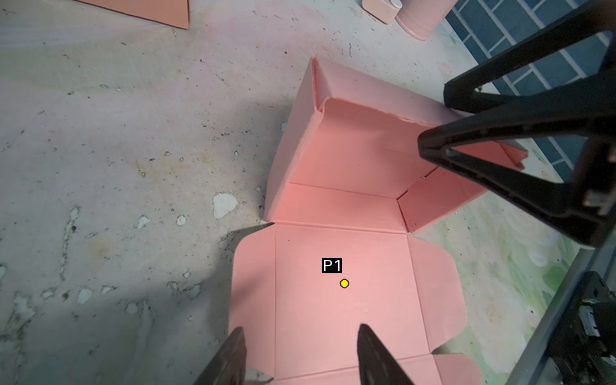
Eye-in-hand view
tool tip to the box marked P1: 9.5 cm.
